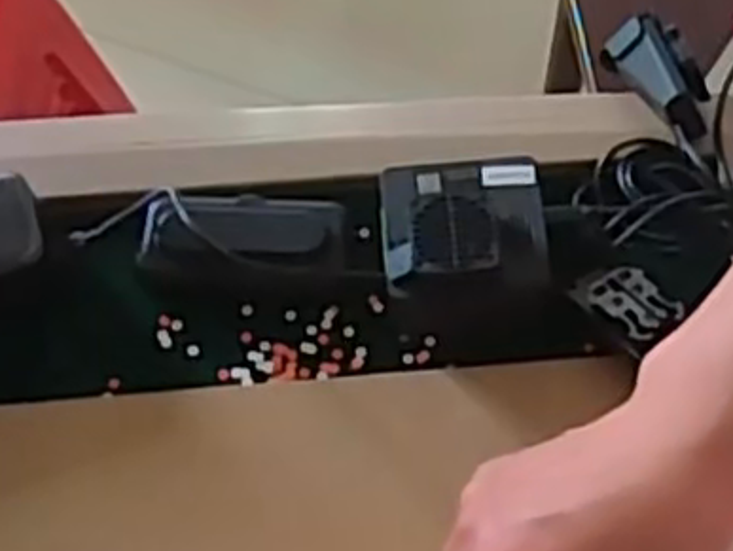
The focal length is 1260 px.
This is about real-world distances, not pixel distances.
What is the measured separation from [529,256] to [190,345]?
174 millimetres

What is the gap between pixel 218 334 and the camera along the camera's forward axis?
627mm

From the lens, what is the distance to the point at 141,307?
2.090ft

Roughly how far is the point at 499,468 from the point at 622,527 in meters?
0.051

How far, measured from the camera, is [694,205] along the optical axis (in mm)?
603

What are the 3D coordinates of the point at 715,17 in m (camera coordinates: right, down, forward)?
(0.321, -0.237, 1.128)

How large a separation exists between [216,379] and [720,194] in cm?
26.1

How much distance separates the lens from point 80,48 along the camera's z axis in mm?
1044

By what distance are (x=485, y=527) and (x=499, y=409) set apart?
0.211m

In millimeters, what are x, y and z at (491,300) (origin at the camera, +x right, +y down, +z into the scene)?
(62, 12, 614)

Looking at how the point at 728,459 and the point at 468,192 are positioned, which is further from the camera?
the point at 468,192

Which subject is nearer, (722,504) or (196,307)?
(722,504)

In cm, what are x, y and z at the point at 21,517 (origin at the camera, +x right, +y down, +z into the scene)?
(-15.3, 10.8, 58.0)

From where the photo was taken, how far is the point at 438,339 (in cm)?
61.4

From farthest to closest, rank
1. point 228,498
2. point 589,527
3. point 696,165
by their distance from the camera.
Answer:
point 696,165 → point 228,498 → point 589,527

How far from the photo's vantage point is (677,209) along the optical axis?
606mm

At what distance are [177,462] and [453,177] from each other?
18.4 cm

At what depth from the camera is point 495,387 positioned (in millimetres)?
587

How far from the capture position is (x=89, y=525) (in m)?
0.570

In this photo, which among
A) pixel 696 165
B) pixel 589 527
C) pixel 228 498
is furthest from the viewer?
pixel 696 165

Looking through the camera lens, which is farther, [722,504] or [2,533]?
[2,533]

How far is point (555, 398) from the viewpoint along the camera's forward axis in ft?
1.905

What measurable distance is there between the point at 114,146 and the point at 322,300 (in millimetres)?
144
